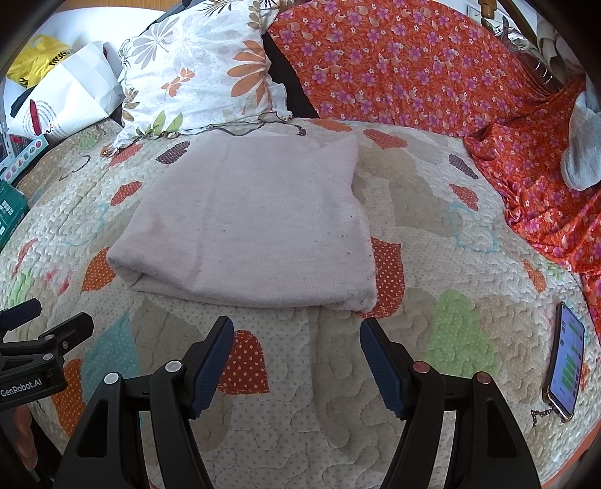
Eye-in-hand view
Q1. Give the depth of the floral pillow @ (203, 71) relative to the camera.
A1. Approximately 13.0 inches

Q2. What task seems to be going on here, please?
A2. Folding a piece of cloth

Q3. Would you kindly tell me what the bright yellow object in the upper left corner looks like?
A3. It looks like a crinkled yellow plastic bag or packet.

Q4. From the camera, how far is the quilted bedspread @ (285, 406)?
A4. Approximately 4.8 inches

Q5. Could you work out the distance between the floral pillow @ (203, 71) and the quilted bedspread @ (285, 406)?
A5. Approximately 21.7 inches

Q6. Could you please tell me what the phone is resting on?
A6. The quilted bedspread

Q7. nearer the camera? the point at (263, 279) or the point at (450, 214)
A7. The point at (263, 279)

